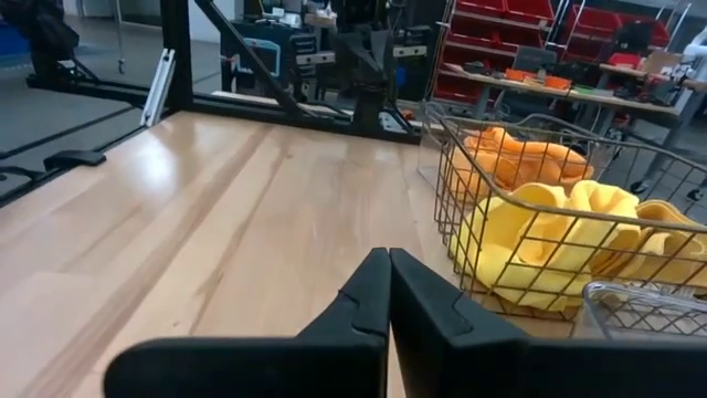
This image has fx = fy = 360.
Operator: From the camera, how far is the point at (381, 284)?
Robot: The z-distance from the camera to the point at (381, 284) is 7.9 centimeters.
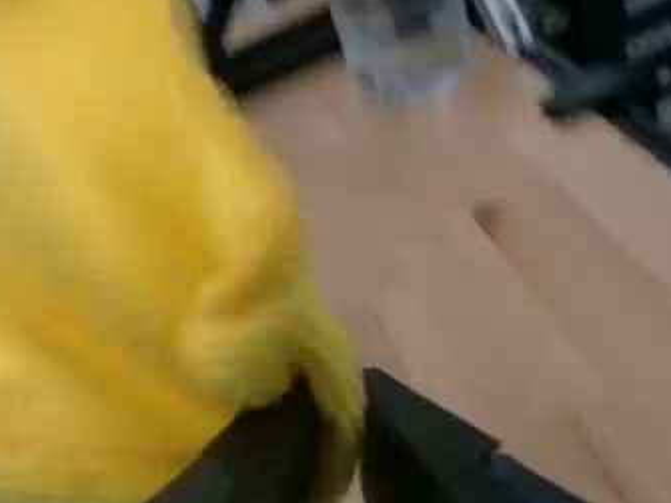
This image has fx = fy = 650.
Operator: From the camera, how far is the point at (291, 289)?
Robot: The z-distance from the camera to the point at (291, 289) is 9.6 centimeters.
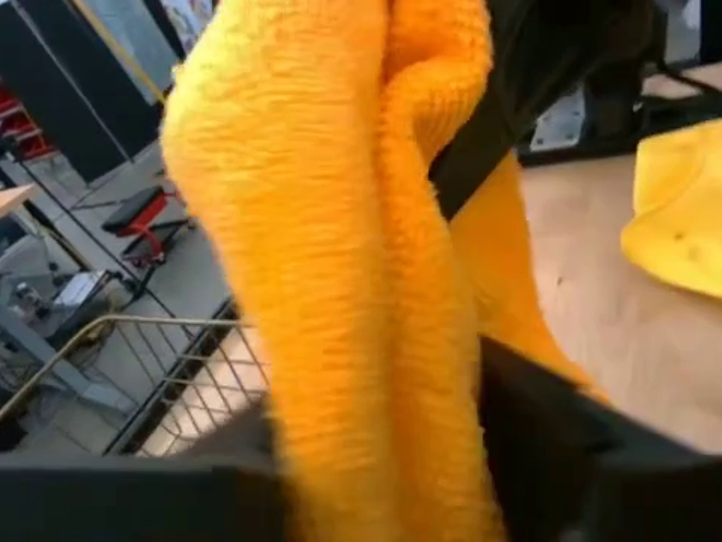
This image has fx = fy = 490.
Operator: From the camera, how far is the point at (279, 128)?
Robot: The z-distance from the camera to the point at (279, 128) is 6.9 centimeters.
